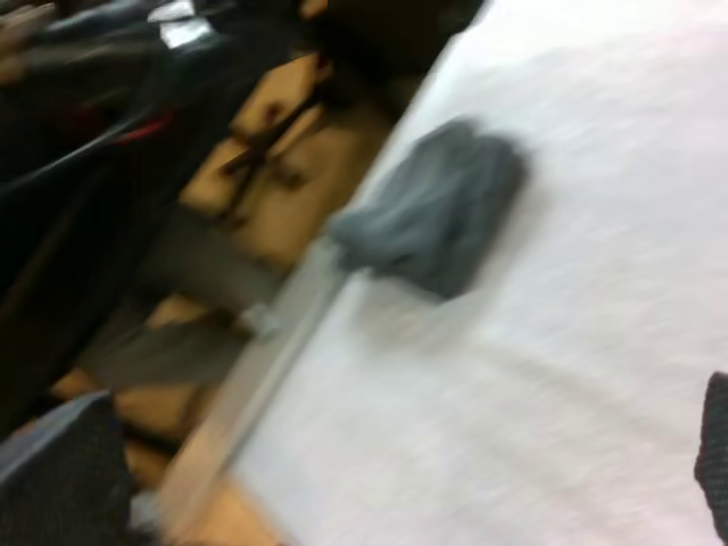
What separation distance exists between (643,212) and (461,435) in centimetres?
21.9

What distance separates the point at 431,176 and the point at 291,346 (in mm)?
246

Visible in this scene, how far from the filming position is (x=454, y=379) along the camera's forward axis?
22.54 inches

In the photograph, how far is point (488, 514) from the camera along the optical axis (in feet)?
1.601

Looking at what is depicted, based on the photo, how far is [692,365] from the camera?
0.441 meters

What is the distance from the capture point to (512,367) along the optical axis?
536mm

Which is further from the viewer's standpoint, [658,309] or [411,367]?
[411,367]

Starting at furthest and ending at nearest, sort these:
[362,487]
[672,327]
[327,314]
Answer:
[327,314] > [362,487] > [672,327]

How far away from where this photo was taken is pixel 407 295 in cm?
66.7

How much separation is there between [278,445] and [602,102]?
0.445m

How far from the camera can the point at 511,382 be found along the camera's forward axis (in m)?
0.530

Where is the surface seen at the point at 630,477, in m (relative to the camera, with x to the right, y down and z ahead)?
(0.160, 0.120, 0.432)

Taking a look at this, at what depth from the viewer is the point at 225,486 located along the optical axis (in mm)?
722

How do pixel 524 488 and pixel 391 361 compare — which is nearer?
pixel 524 488

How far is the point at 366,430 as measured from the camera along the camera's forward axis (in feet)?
2.020

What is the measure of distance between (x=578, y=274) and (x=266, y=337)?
0.383 meters

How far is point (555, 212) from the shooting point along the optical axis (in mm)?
589

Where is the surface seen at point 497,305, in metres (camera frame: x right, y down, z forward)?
(0.105, 0.018, 0.580)

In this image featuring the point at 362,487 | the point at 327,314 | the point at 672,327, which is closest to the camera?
the point at 672,327

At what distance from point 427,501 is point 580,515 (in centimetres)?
12.9

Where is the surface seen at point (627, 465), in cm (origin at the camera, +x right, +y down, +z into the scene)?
(16.0, 11.4, 43.7)

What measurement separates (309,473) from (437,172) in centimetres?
30.3

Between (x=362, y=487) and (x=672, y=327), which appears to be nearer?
(x=672, y=327)
